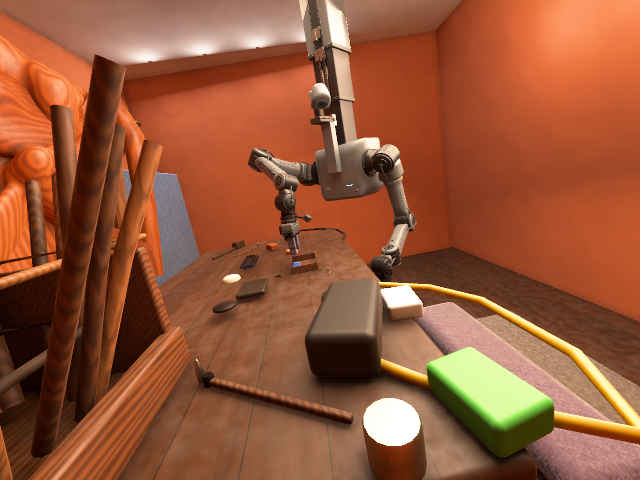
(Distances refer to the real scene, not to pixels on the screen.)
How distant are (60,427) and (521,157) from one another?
2.830 metres

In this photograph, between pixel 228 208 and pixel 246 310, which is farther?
pixel 228 208

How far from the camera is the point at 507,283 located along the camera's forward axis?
2.295 metres

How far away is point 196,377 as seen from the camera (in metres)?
0.566

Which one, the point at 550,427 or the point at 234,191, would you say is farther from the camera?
the point at 234,191

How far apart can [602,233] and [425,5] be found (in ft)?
7.681

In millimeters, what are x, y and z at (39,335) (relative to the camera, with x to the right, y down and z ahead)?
(-577, 196, 564)

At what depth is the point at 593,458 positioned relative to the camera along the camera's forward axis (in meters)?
0.839

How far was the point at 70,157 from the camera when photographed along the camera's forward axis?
0.474 m

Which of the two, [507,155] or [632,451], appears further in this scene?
[507,155]

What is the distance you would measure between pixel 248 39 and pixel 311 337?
289.2 cm

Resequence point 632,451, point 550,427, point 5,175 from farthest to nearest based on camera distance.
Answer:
1. point 5,175
2. point 632,451
3. point 550,427

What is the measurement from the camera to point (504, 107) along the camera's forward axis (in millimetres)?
2244

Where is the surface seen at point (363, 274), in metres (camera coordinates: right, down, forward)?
(0.154, 0.122, 0.968)

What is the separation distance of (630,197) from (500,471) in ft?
6.518

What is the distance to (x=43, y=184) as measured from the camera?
999 millimetres

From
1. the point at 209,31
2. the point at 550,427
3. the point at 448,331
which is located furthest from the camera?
the point at 209,31

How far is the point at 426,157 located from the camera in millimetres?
3225

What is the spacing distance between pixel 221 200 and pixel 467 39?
2.907 m

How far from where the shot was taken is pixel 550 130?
189.0 centimetres

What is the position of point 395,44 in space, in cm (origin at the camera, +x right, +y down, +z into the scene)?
(81.5, -211.1, 295.8)

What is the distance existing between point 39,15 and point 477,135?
3458 mm

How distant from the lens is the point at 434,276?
269.4cm
